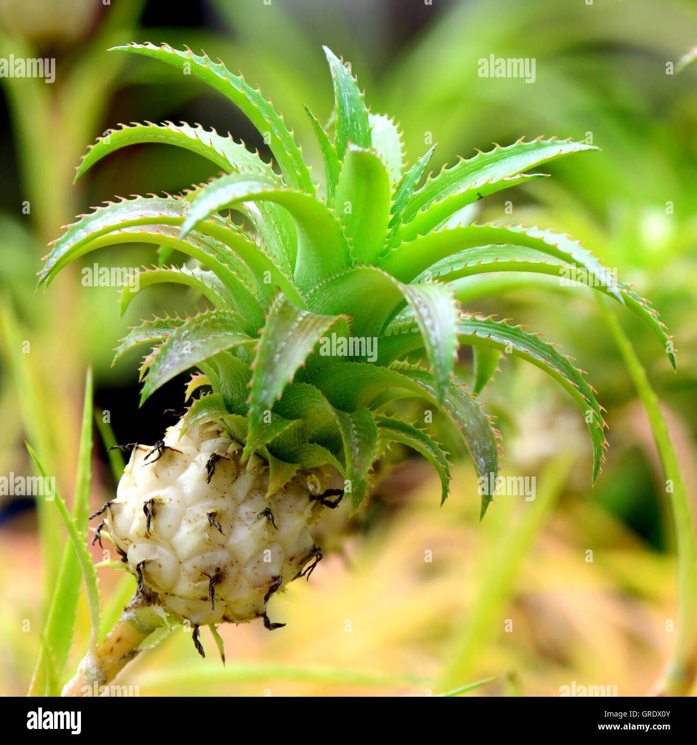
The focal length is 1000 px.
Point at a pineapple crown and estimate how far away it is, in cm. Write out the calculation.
Position in the image: (334, 284)
Edges: (79, 177), (674, 365)
Span in the image = √((674 − 79)² + (365 − 177)²) = 624 px
True span ≈ 11.8 cm
Distance = focal length × true span / span in the image = 1000 × 11.8 / 624 = 18.9 cm
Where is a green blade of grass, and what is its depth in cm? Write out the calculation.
Position in the image: (69, 563)
Edges: (51, 695), (89, 369)
Span in the image = √((89 − 51)² + (695 − 369)²) = 328 px
True span ≈ 7.0 cm
Distance = focal length × true span / span in the image = 1000 × 7.0 / 328 = 21.3 cm
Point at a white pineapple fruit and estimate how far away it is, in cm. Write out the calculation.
Position in the image: (211, 526)
Edges: (123, 475), (296, 576)
Span in the image = √((296 − 123)² + (576 − 475)²) = 200 px
True span ≈ 3.7 cm
Distance = focal length × true span / span in the image = 1000 × 3.7 / 200 = 18.5 cm
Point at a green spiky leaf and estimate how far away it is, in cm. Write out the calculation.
Position in the image: (242, 103)
Edges: (148, 42), (314, 187)
Span in the image = √((314 − 148)² + (187 − 42)²) = 220 px
True span ≈ 4.2 cm
Distance = focal length × true span / span in the image = 1000 × 4.2 / 220 = 19.1 cm
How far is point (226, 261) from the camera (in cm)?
19.3
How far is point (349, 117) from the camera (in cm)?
19.3
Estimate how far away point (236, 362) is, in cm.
18.9
